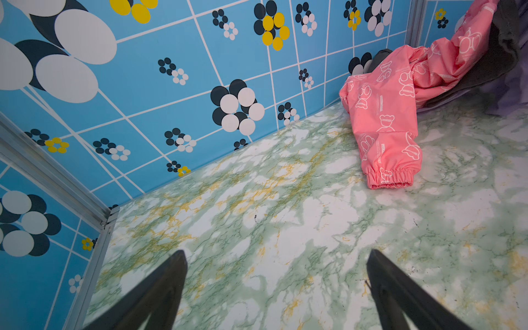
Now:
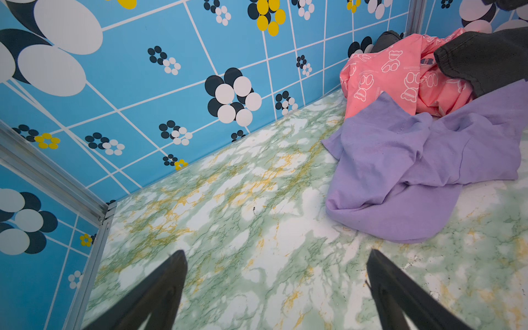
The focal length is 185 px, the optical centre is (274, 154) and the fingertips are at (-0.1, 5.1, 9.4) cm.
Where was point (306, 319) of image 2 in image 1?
[306, 328]
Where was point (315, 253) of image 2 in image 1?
[315, 262]
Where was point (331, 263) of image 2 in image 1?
[331, 272]
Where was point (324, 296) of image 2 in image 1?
[323, 305]
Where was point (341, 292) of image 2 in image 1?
[340, 301]
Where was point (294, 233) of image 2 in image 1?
[295, 242]
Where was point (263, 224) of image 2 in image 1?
[264, 232]
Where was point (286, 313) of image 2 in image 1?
[286, 321]
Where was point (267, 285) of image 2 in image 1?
[267, 293]
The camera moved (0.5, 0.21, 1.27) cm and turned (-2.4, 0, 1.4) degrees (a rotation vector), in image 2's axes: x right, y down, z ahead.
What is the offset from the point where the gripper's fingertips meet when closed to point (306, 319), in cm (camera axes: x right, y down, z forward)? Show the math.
Same point in image 1: (306, 328)
Lens distortion: small
Corrected for the turn = (306, 328) rotated by (2.4, 0, -1.4) degrees = (309, 313)
Shift in y = 313 - 319 = -6 px, too small to triangulate
Estimated depth: about 23.8 cm
Right of the camera: about 4.1 cm
Down from the camera: about 20.0 cm
From the fingertips = (right, down, depth) - fingertips = (4.1, 20.0, 23.8) - (-0.1, 5.1, 9.4) = (4.2, 14.9, 14.4) cm
Between the fingers? no
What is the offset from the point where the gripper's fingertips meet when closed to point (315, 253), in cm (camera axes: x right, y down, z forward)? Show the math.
Same point in image 1: (315, 262)
Lens distortion: small
Corrected for the turn = (315, 262) rotated by (2.4, 0, -1.4) degrees = (317, 251)
Shift in x = 317 - 315 = 2 px, too small to triangulate
Estimated depth: about 29.2 cm
Right of the camera: about 6.6 cm
Down from the camera: about 14.7 cm
From the fingertips = (right, down, depth) - fingertips = (6.6, 14.7, 29.2) - (-0.1, 5.1, 9.4) = (6.7, 9.6, 19.8) cm
Between the fingers? no
